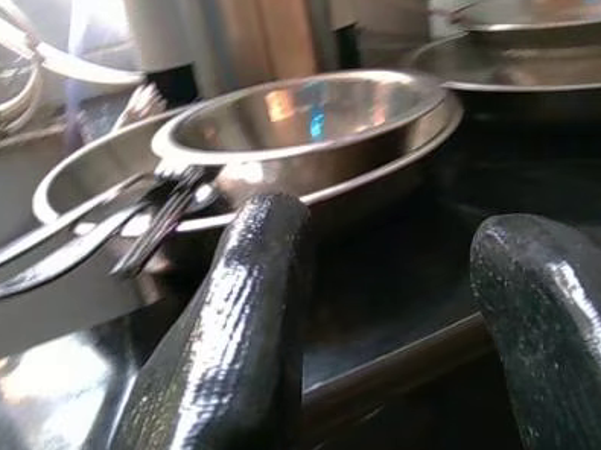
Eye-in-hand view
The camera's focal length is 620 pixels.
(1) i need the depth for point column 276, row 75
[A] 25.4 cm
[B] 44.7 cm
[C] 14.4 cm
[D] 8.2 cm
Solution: [B]
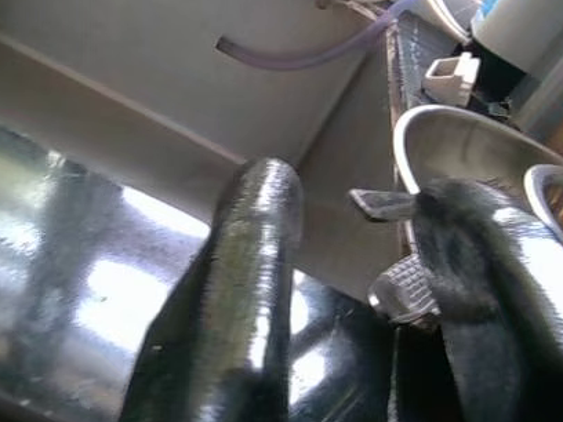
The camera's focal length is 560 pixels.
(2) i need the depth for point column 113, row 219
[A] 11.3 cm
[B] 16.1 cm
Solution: [B]
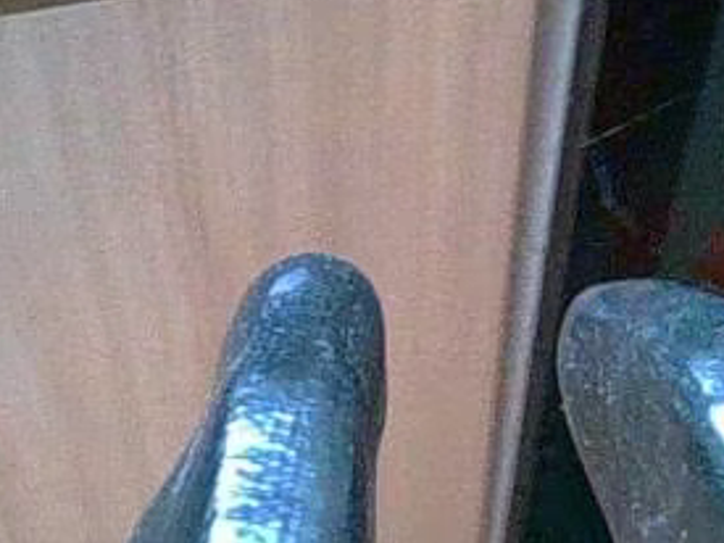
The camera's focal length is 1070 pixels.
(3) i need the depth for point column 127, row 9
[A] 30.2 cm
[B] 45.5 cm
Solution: [A]
